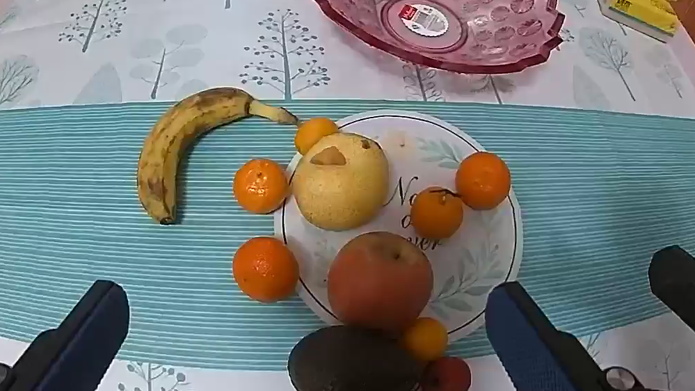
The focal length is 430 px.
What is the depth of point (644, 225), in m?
0.323
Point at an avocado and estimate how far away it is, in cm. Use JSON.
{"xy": [350, 368], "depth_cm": 22.3}
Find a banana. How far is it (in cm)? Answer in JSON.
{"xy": [172, 152], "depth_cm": 32.8}
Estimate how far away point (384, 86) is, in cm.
39.7
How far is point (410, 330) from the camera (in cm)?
26.0
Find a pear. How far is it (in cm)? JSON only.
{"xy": [340, 184], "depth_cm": 28.4}
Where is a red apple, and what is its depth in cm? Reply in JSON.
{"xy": [380, 281], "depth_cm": 24.9}
